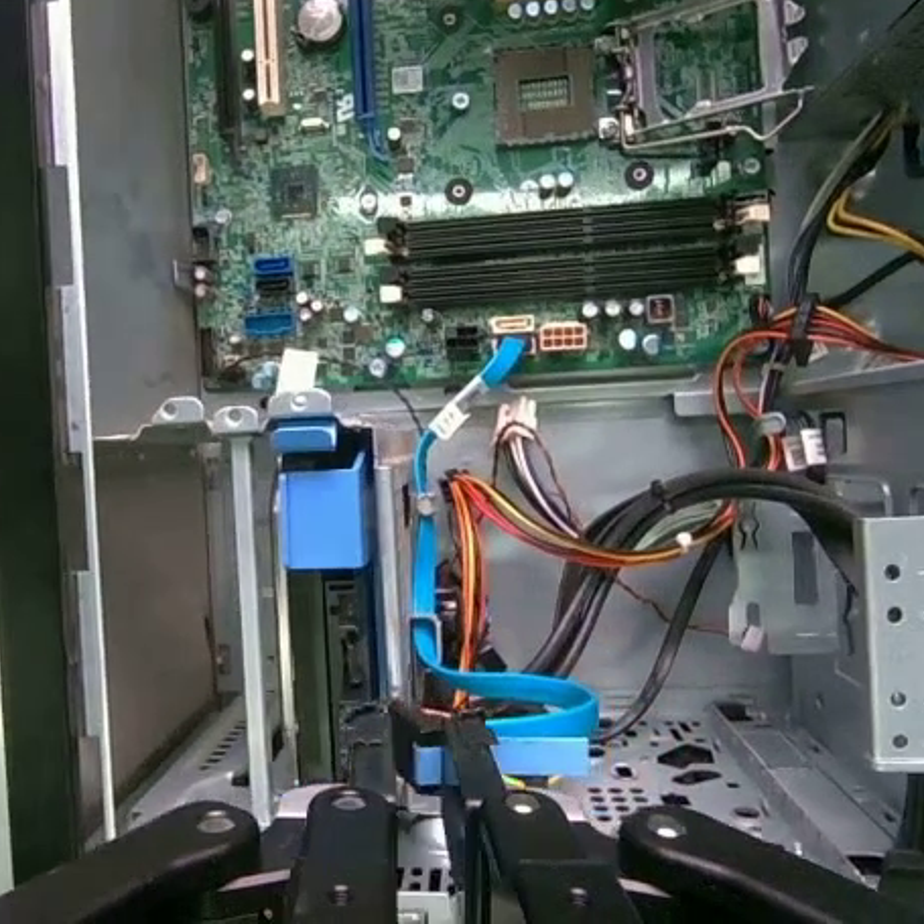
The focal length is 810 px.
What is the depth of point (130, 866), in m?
0.098
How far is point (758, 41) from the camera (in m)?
0.326
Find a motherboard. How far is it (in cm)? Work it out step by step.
Position in the image: (421, 181)
Opposite edges: (191, 169), (768, 169)
Span in pixels = 768 - 191 = 577 px
Physical span: about 24.6 cm
Distance from the camera = focal length * physical span / span in pixels = 810 * 24.6 / 577 = 34.5 cm
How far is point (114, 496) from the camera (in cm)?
27.8
